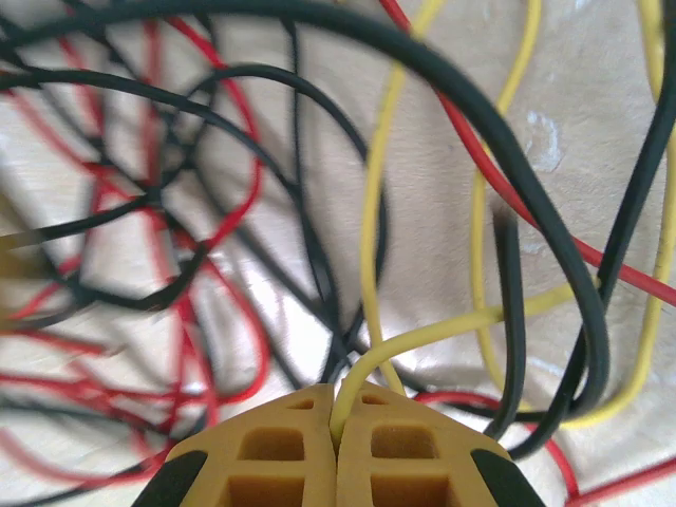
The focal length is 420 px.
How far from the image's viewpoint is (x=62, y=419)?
0.532ft

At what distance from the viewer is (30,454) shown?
6.75 inches

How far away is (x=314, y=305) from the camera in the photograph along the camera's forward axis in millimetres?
126

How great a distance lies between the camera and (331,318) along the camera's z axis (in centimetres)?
12.5

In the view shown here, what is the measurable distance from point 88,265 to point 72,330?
0.03m

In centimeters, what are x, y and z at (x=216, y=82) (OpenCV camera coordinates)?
(-3.3, -4.7, 11.5)

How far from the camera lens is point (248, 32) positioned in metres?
0.11

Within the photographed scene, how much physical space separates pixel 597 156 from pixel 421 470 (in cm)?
8.7

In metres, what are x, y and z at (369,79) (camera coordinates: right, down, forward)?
(0.009, -0.045, 0.109)

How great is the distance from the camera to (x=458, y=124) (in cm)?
10.5

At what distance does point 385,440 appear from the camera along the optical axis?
7.3 centimetres

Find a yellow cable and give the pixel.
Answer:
(423, 337)

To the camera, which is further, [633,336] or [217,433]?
[633,336]

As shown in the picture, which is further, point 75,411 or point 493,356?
point 75,411

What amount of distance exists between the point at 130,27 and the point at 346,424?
0.399 feet

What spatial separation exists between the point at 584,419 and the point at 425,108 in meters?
0.10

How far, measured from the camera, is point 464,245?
0.11 metres

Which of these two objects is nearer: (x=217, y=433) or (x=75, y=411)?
(x=217, y=433)
